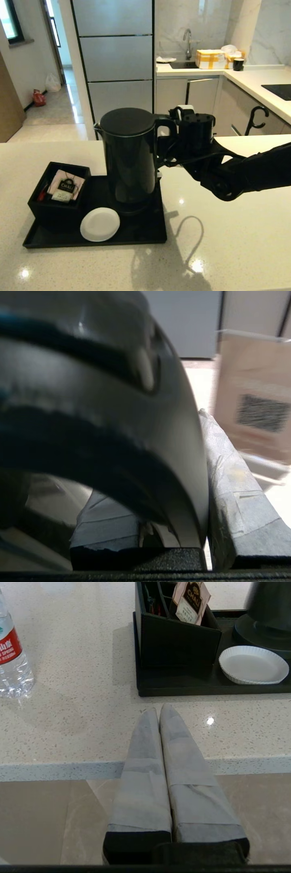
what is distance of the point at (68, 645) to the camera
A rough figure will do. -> Approximately 47cm.
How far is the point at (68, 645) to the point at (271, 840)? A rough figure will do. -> Approximately 107cm.
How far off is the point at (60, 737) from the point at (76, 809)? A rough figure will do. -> Approximately 93cm.
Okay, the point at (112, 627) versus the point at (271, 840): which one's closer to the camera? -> The point at (112, 627).
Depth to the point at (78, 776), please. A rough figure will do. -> Approximately 31cm.
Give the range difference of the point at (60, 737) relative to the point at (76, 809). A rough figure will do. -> Approximately -84cm.
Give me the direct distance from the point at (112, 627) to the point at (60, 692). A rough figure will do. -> Approximately 20cm.
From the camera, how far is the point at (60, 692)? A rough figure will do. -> Approximately 38cm.
